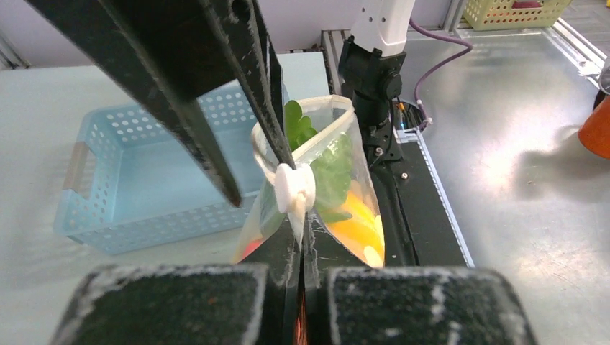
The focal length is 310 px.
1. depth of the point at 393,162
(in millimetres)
481
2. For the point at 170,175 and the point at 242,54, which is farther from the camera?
point at 170,175
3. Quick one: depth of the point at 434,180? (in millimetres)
461
